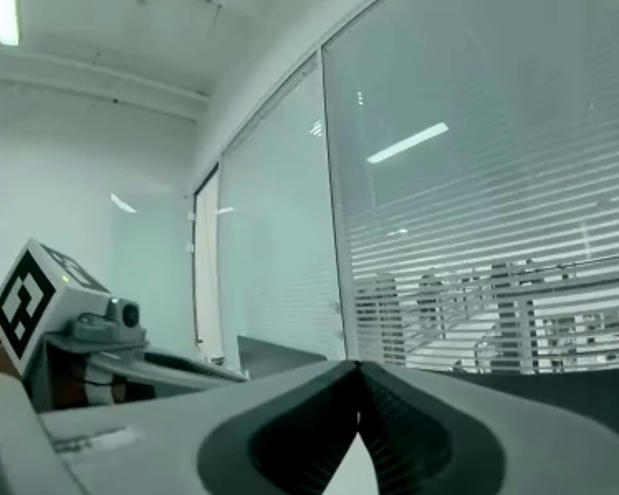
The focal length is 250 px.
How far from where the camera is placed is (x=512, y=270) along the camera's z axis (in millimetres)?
431

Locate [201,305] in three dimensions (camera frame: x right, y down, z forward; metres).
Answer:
(-1.023, 0.538, 2.323)

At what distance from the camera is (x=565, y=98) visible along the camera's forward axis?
12.49 inches

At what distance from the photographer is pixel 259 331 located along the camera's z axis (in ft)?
4.26

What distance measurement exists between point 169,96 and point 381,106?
2917 millimetres

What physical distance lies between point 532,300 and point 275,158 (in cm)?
123.3

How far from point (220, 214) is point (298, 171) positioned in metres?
1.00

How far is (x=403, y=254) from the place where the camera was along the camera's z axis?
0.67m

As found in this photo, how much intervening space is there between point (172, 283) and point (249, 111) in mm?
1839

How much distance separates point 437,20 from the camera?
0.57m

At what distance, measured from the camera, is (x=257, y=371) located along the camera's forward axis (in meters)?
1.26

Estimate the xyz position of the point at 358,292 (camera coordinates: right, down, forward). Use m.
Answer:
(0.155, 0.146, 0.792)

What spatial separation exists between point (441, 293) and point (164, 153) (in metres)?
3.11

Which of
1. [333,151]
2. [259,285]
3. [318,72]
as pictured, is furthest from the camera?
[259,285]

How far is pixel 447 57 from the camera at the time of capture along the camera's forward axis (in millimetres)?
549

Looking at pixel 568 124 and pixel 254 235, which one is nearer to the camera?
pixel 568 124

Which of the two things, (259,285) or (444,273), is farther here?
(259,285)

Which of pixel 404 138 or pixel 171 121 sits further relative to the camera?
pixel 171 121

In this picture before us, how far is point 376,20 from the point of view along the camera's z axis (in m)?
0.78

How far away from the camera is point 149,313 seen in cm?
232.7

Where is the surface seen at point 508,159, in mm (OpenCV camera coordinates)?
(446, -202, 436)

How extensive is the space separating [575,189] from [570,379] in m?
0.39

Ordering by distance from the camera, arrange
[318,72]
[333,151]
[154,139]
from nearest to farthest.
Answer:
[333,151]
[318,72]
[154,139]
